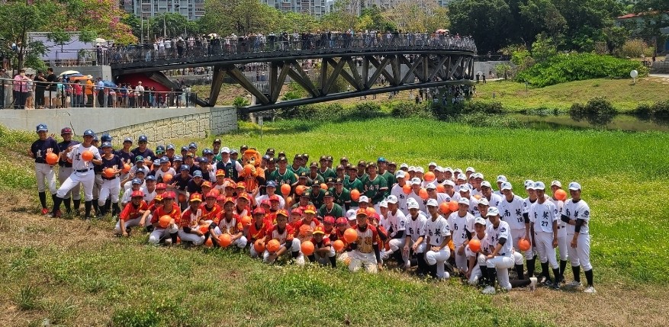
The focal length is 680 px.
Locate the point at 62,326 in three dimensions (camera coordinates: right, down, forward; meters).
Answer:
(-3.55, 2.13, 8.84)

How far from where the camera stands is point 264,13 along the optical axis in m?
73.8

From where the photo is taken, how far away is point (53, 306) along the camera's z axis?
30.5 feet

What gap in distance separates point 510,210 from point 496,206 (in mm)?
334

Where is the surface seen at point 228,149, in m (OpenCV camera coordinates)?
(-2.56, -0.33, 16.38)

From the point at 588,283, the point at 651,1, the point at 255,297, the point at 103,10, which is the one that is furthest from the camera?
the point at 651,1

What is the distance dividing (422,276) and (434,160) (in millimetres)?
15365

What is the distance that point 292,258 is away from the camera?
1232 cm

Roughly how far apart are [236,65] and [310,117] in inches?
454

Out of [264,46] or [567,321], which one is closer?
[567,321]

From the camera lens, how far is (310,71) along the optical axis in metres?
65.4

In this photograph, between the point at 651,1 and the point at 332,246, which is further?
the point at 651,1

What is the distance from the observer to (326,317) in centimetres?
958

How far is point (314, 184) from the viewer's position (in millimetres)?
14391

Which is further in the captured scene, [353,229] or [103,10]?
[103,10]

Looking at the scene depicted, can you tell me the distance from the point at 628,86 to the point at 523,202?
54564 mm

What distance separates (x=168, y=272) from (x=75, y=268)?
144 centimetres

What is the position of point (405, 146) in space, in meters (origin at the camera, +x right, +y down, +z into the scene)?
(3.26, -0.77, 31.17)

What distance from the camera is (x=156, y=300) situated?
9492 millimetres

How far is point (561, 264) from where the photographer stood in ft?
41.3

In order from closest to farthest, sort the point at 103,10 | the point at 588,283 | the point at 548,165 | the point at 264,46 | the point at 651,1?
1. the point at 588,283
2. the point at 548,165
3. the point at 264,46
4. the point at 103,10
5. the point at 651,1

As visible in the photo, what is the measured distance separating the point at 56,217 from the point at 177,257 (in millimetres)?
3928

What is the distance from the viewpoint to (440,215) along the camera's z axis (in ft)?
41.9
